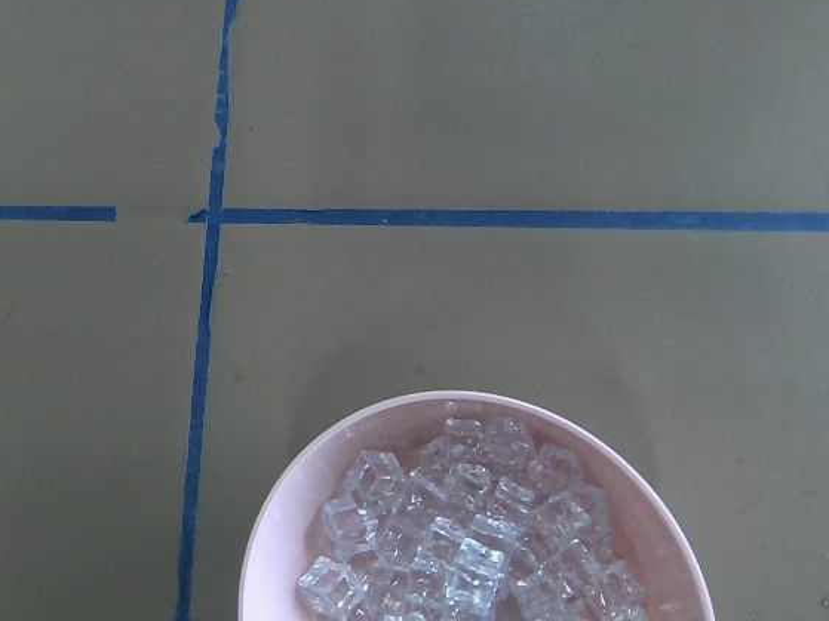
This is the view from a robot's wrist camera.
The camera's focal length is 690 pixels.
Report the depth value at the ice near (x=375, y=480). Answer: Approximately 36.2cm.
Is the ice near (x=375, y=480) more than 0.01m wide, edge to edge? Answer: Yes.
